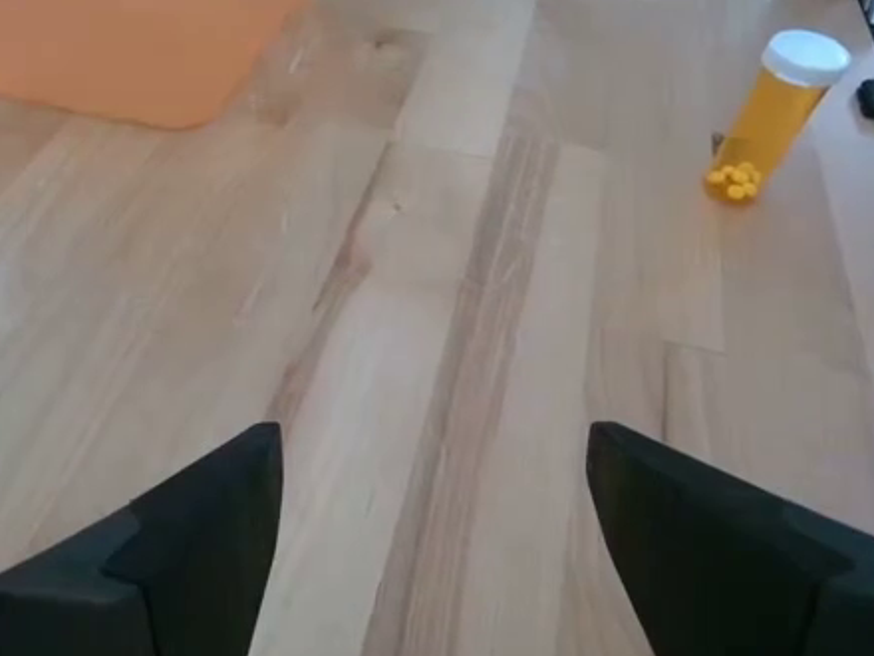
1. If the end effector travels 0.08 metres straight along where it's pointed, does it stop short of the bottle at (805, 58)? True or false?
True.
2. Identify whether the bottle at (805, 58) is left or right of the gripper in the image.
right
